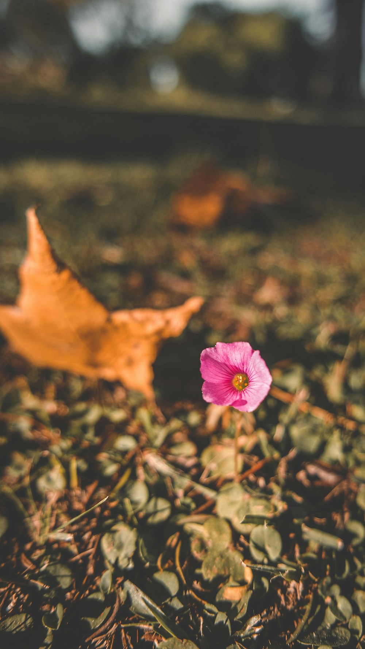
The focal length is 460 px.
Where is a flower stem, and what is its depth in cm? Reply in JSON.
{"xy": [236, 445], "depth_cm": 12.7}
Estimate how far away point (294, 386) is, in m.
0.169
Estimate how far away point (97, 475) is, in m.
0.144
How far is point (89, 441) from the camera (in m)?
0.155
